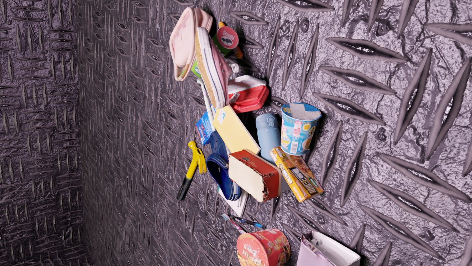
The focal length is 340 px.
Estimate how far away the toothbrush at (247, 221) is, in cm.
113.1
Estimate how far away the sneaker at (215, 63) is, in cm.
95.7
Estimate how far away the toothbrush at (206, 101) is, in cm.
116.5
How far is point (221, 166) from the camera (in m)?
1.046
